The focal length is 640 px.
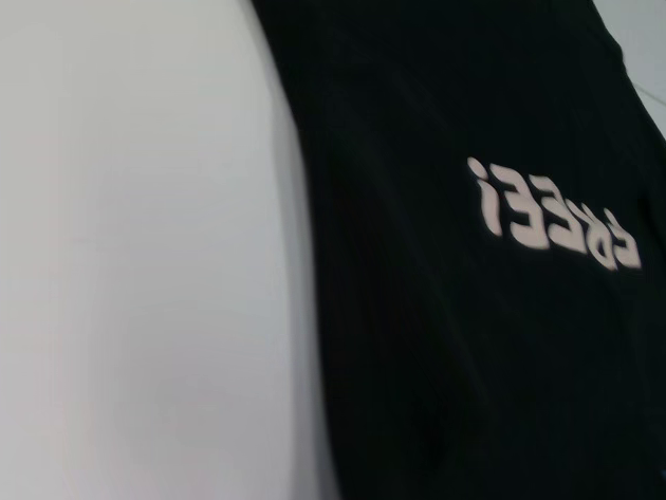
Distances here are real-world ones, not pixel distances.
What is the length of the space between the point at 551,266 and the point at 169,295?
0.808 feet

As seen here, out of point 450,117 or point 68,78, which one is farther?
point 450,117

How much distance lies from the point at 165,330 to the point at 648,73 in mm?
708

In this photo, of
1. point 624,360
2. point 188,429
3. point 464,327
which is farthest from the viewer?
point 624,360

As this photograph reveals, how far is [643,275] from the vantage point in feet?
1.500

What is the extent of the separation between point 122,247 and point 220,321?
40 mm

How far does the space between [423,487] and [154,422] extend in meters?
0.099

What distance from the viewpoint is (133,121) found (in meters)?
0.230

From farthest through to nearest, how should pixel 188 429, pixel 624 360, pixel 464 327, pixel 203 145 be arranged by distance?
pixel 624 360 > pixel 464 327 > pixel 203 145 > pixel 188 429

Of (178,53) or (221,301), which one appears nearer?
(221,301)

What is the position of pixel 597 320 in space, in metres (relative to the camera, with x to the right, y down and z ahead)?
(0.155, 0.042, 0.381)

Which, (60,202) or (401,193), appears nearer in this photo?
(60,202)

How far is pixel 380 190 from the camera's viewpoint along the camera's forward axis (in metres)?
0.271

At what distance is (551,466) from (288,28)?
23.7 cm

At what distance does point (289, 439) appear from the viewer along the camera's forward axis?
0.211 m

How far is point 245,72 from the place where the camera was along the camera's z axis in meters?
0.283

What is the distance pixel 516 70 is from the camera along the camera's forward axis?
19.03 inches

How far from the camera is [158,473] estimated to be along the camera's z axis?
0.585 ft

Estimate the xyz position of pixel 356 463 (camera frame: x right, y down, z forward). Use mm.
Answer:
(8, 73, 220)

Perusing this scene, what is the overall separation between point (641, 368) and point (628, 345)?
15 mm

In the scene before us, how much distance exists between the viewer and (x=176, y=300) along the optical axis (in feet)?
0.679

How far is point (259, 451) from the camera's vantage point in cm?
20.2

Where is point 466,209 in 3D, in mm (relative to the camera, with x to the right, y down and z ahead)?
(71, -21, 345)
